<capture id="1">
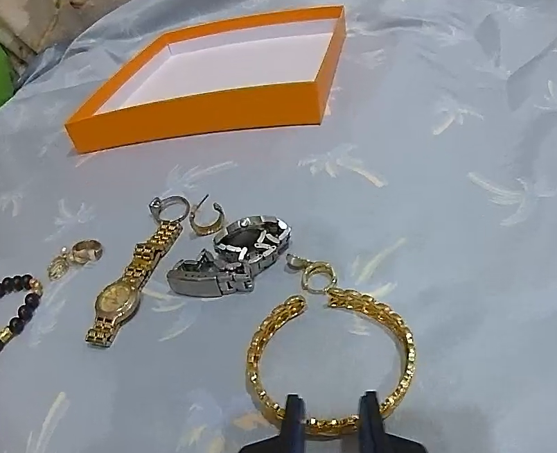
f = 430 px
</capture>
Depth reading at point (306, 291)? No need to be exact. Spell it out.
eighteen centimetres
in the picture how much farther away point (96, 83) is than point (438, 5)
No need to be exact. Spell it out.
six centimetres
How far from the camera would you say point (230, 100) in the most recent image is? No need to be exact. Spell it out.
twenty-eight centimetres
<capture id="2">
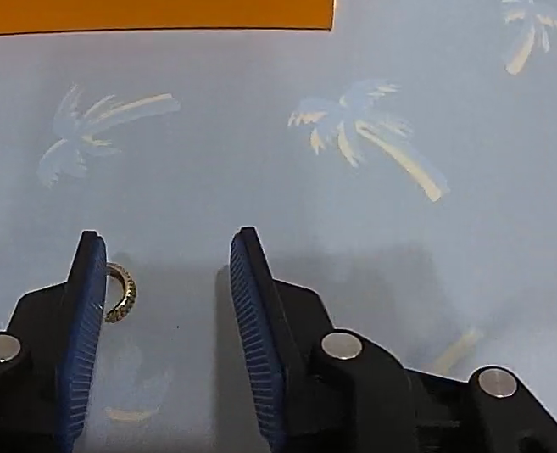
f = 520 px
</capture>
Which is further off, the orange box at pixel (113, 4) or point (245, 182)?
the orange box at pixel (113, 4)
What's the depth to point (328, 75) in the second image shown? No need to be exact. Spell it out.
eighteen centimetres
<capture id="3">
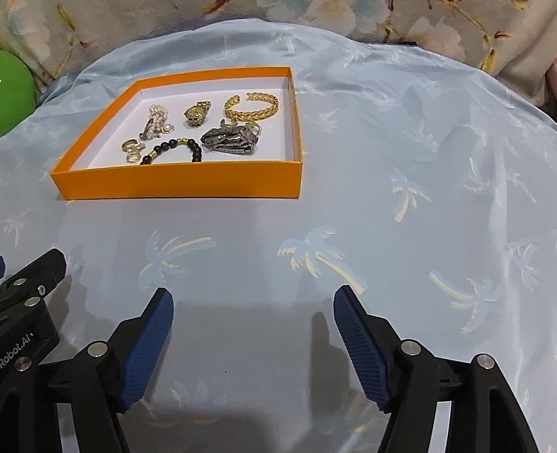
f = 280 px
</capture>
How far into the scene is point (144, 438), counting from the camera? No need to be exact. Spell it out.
nine centimetres
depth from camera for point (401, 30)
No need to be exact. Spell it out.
thirty-eight centimetres
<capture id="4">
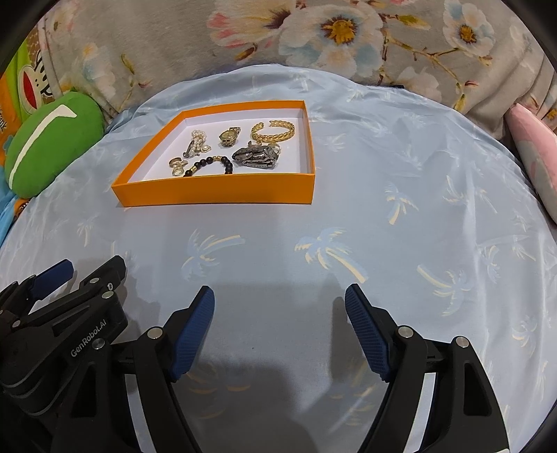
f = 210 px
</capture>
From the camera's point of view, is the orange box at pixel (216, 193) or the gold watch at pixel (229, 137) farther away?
the gold watch
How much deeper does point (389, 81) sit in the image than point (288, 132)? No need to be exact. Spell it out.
ten centimetres
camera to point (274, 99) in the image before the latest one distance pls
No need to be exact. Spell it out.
twenty-nine centimetres
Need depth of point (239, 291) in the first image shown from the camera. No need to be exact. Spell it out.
eighteen centimetres
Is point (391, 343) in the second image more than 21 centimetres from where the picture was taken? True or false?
false
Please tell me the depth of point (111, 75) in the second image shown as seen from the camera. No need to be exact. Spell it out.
eighteen centimetres
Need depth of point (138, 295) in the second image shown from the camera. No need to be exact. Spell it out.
fourteen centimetres
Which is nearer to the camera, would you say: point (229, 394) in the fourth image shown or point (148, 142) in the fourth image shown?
point (229, 394) in the fourth image shown
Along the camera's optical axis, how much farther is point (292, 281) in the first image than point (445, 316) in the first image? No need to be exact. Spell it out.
three centimetres
